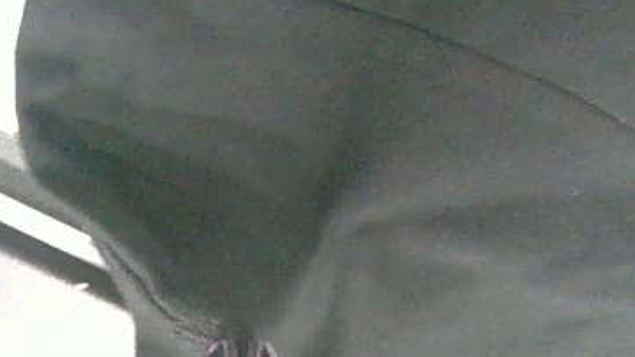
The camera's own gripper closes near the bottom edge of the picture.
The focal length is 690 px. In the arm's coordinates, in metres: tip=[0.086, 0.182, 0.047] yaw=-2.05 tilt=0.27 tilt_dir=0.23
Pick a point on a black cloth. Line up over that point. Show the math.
Black cloth: at (444, 116)
Where the gripper would land: (287, 181)
Offset right in the picture ~ 0.043 m
Offset up in the picture ~ 0.022 m
Picture right, in the arm's axes = (cos(yaw), sin(yaw)) = (cos(-2.05), sin(-2.05)) = (-0.461, -0.887)
Picture up, in the arm's axes = (-sin(yaw), cos(yaw)) = (0.887, -0.461)
Move = offset right * picture right + offset up * picture up = 0.043 * (-0.461, -0.887) + 0.022 * (0.887, -0.461) = (0.000, -0.048) m
Target = tip + move = (0.086, 0.182) + (0.000, -0.048) = (0.086, 0.134) m
Distance to move = sqrt(0.000**2 + (-0.048)**2) = 0.048 m
Lined up to begin with (within 0.02 m)? 0.048 >= 0.02, so no
